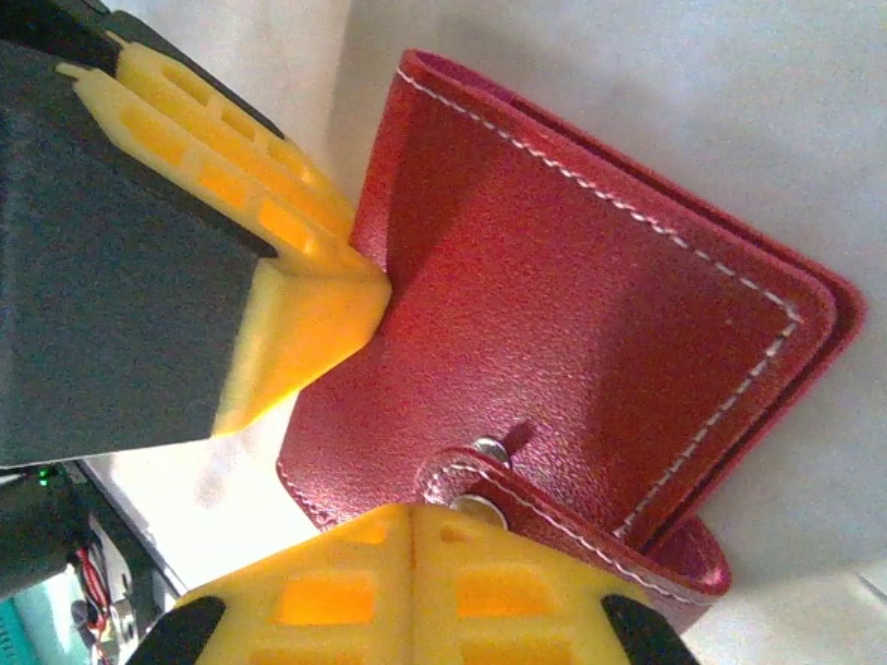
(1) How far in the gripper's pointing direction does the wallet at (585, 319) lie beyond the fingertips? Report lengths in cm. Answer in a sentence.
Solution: The gripper's remaining advance to be level with the wallet at (585, 319) is 0.8 cm.
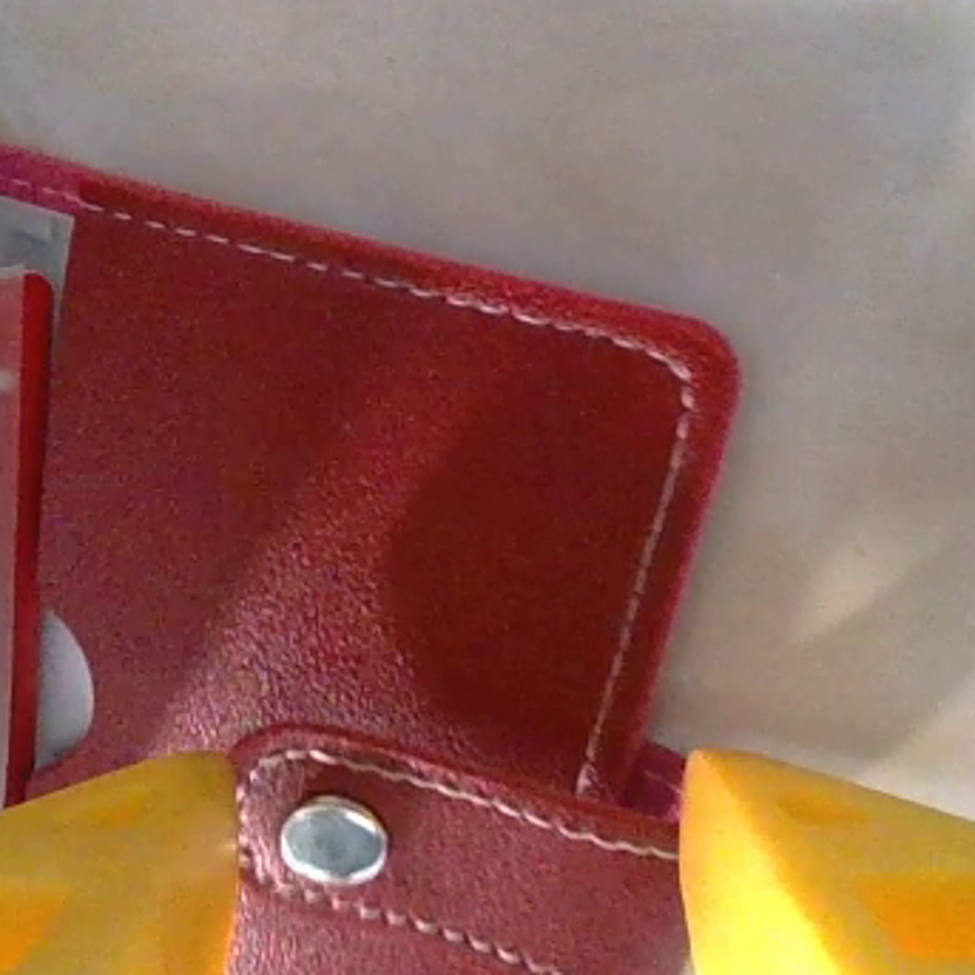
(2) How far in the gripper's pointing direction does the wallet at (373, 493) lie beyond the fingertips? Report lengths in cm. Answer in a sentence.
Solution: The gripper's remaining advance to be level with the wallet at (373, 493) is 1.8 cm.
